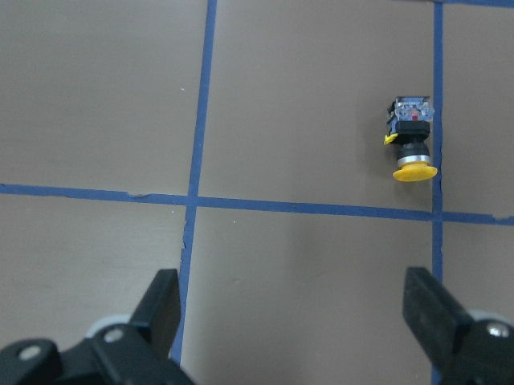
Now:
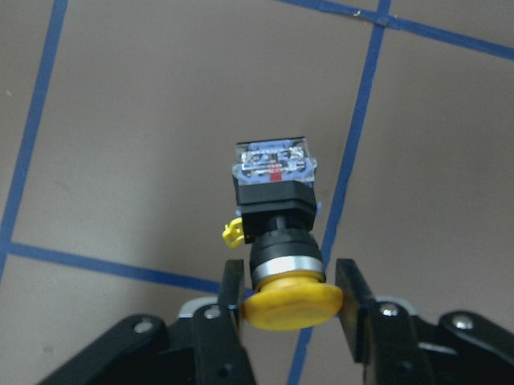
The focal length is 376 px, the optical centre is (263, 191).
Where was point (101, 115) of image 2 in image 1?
[250, 95]
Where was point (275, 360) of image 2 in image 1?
[415, 262]
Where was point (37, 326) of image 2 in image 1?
[225, 258]
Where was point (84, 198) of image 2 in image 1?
[247, 156]
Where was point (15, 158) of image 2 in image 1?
[193, 134]
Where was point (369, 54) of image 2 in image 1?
[435, 23]
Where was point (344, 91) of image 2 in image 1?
[423, 51]
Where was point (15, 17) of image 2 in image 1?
[181, 39]
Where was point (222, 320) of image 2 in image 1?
on the gripper
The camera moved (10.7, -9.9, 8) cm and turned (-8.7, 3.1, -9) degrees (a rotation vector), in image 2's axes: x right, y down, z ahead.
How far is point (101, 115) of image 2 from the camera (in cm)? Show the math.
In image 1: (250, 95)
Lens distortion: small
Corrected for the turn = (250, 95) rotated by (8.7, -3.1, 9) degrees = (249, 29)
Parallax in x = 249 − 101 = 148 px
Pixels from centre = 249 − 263 = -14 px
Depth = (focal length × move right − pixels from centre × move ahead) ÷ parallax = (376 × 10.7 − (-14) × 8) ÷ 148 = (4023.2 − (-112)) ÷ 148 = 4135.2 ÷ 148 = 27.9 cm
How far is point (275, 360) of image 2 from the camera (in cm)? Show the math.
In image 1: (415, 262)
Lens distortion: small
Corrected for the turn = (415, 262) rotated by (8.7, -3.1, 9) degrees = (381, 224)
Parallax in y = 224 − 360 = -136 px
Pixels from centre = 224 − 191 = 33 px
Depth = (focal length × move down − pixels from centre × move ahead) ÷ parallax = (376 × (-9.9) − 33 × 8) ÷ (-136) = (-3722.4 − 264) ÷ (-136) = -3986.4 ÷ (-136) = 29.3 cm
